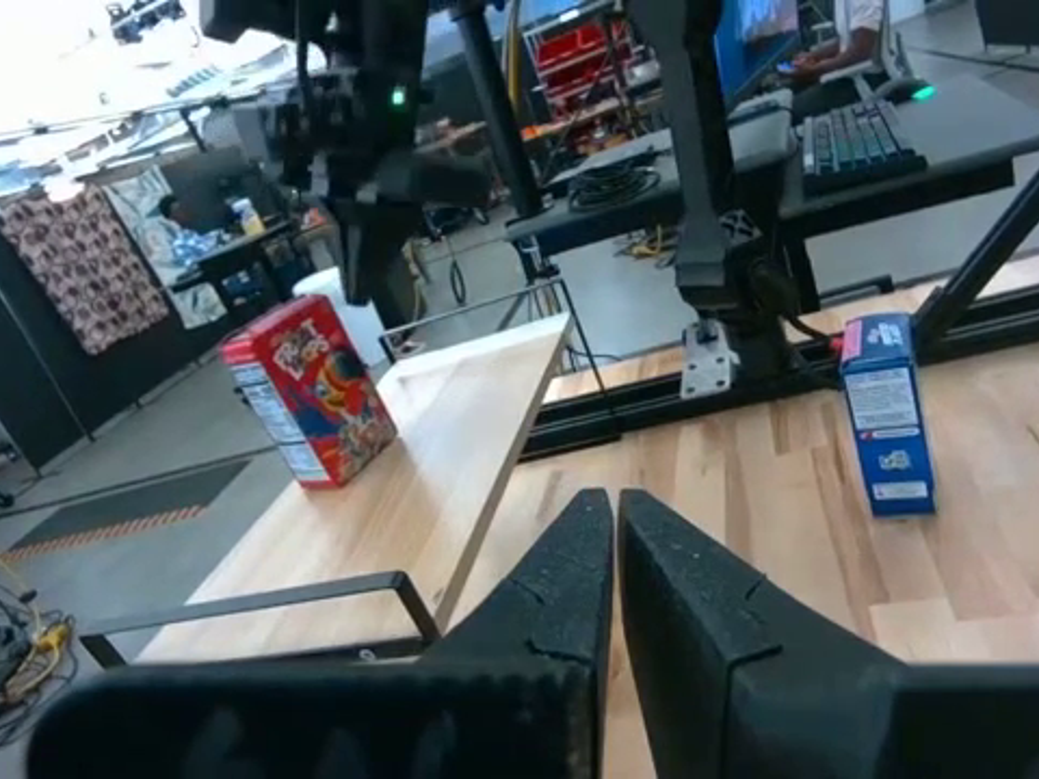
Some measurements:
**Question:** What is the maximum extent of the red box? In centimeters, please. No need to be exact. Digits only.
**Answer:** 13

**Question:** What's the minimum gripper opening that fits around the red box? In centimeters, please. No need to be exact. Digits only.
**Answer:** 8

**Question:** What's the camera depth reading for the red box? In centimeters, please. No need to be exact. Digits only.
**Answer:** 48

